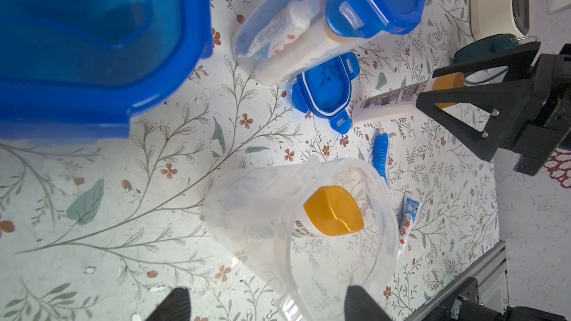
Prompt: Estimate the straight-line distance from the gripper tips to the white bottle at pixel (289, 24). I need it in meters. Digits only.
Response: 0.158

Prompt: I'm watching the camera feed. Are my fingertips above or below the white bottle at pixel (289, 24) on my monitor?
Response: below

